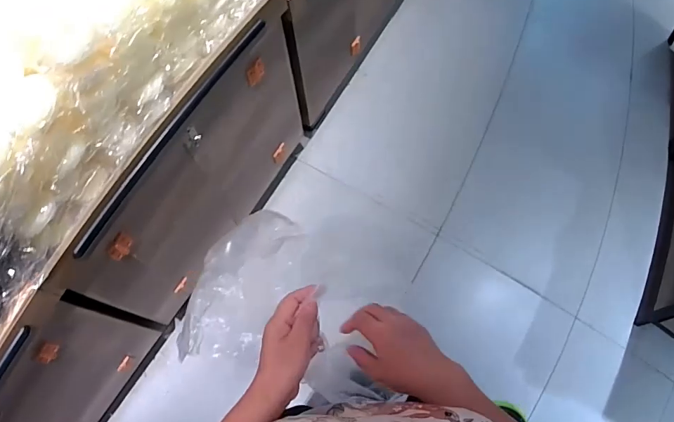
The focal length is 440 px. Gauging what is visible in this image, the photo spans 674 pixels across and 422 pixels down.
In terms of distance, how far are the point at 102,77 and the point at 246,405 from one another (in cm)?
51.3

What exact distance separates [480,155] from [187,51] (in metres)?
1.137

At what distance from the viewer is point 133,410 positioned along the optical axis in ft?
3.797

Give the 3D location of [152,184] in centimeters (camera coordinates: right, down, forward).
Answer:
(-36.4, -5.2, 80.7)

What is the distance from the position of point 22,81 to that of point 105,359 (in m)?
0.733

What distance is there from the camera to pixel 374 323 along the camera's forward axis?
45.0 cm

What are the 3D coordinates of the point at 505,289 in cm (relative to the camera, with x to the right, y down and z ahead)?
(57.8, 26.0, 137.4)

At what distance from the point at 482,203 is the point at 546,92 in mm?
645

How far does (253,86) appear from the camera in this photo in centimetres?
98.7

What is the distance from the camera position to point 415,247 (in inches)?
56.11

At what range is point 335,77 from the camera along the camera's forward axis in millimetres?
1432

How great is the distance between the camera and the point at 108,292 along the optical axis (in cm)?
85.1

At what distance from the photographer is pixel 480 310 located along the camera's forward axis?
134.6 centimetres

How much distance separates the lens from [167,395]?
3.751 ft

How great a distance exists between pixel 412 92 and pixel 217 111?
3.029 feet

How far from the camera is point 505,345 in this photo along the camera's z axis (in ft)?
4.253

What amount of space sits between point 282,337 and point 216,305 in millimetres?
158

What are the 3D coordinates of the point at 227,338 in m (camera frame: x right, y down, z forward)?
(-0.132, 0.159, 0.511)
